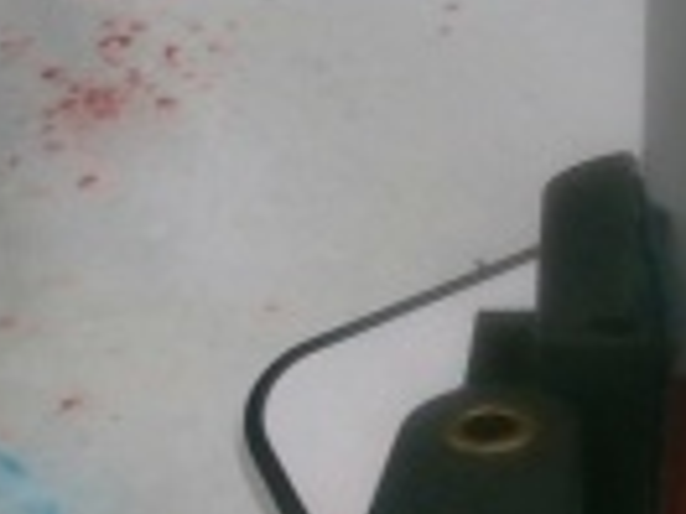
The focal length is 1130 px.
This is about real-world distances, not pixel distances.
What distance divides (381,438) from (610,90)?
0.400 ft

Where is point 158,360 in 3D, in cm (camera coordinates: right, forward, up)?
(-3.4, 23.5, -2.0)

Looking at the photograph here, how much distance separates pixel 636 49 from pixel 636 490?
23.6 centimetres

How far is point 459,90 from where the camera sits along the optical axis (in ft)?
0.948

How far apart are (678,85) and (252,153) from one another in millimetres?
198

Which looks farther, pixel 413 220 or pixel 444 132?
pixel 444 132

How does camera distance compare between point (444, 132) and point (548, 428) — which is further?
point (444, 132)

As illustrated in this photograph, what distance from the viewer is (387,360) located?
221 mm

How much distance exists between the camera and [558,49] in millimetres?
297

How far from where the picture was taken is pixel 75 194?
278mm

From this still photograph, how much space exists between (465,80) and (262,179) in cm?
6.0

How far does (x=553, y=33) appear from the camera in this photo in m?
0.303

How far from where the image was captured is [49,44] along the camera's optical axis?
32.8 cm

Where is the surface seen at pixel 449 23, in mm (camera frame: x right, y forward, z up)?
(30, 313, 65)

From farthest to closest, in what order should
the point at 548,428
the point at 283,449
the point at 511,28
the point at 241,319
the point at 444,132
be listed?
the point at 511,28
the point at 444,132
the point at 241,319
the point at 283,449
the point at 548,428

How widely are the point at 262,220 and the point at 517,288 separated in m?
0.063

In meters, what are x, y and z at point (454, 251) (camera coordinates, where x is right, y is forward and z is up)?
(0.025, 0.245, 0.001)

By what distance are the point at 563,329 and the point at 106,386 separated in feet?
0.544

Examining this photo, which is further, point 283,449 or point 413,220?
point 413,220

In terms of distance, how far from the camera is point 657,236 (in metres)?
0.094

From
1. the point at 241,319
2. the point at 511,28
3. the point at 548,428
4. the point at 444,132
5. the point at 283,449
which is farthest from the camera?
the point at 511,28

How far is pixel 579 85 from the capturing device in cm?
28.4

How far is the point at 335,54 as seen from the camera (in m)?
0.308
